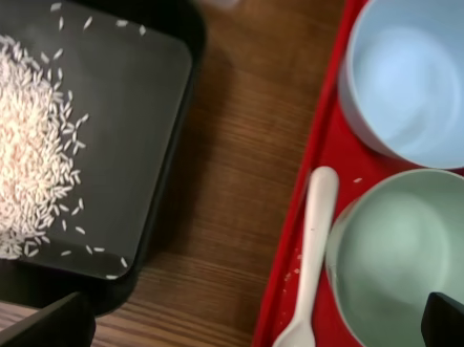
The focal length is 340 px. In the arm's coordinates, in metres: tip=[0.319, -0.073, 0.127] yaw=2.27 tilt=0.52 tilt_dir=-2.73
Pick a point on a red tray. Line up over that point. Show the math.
Red tray: at (336, 150)
Where the gripper would land: (227, 246)
Offset right in the picture ≈ 0.075 m
Offset up in the picture ≈ 0.068 m
Picture right, in the arm's axes = (cos(yaw), sin(yaw)) = (cos(2.27), sin(2.27)) = (-0.644, 0.765)
Picture up, in the arm's axes = (-sin(yaw), cos(yaw)) = (-0.765, -0.644)
Move = offset right * picture right + offset up * picture up = 0.075 * (-0.644, 0.765) + 0.068 * (-0.765, -0.644) = (-0.100, 0.014) m
Target = tip + move = (0.319, -0.073) + (-0.100, 0.014) = (0.219, -0.059) m
Distance to move = sqrt((-0.100)^2 + 0.014^2) = 0.101 m
Lined up already (within 0.02 m)? 0.101 >= 0.02, so no
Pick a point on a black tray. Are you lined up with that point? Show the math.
Black tray: at (130, 71)
Where the gripper would land: (227, 246)
Offset right in the picture ≈ -0.064 m
Offset up in the picture ≈ 0.114 m
Picture right, in the arm's axes = (cos(yaw), sin(yaw)) = (cos(2.27), sin(2.27)) = (-0.644, 0.765)
Picture up, in the arm's axes = (-sin(yaw), cos(yaw)) = (-0.765, -0.644)
Move = offset right * picture right + offset up * picture up = -0.064 * (-0.644, 0.765) + 0.114 * (-0.765, -0.644) = (-0.046, -0.122) m
Target = tip + move = (0.319, -0.073) + (-0.046, -0.122) = (0.273, -0.195) m
Distance to move = sqrt((-0.046)^2 + (-0.122)^2) = 0.130 m
Lined up (within 0.02 m)? 0.130 >= 0.02, so no
